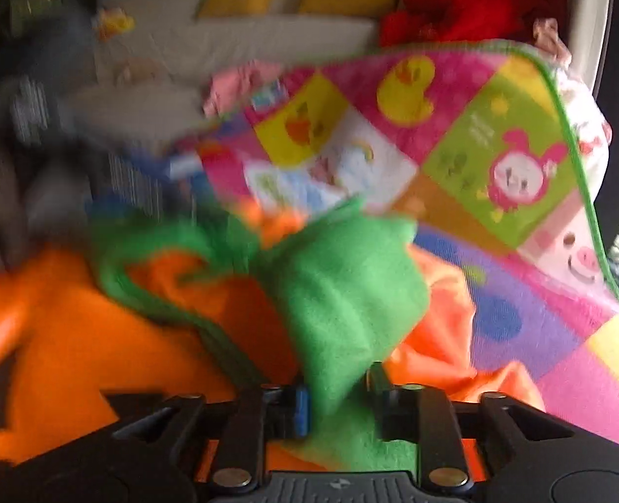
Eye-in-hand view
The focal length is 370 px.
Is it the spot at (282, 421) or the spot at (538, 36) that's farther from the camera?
The spot at (538, 36)
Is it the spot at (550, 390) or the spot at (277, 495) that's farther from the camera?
The spot at (550, 390)
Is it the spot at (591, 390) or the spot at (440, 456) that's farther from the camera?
The spot at (591, 390)
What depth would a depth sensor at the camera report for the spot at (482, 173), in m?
0.439 m
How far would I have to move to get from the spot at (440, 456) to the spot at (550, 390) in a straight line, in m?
0.191 m
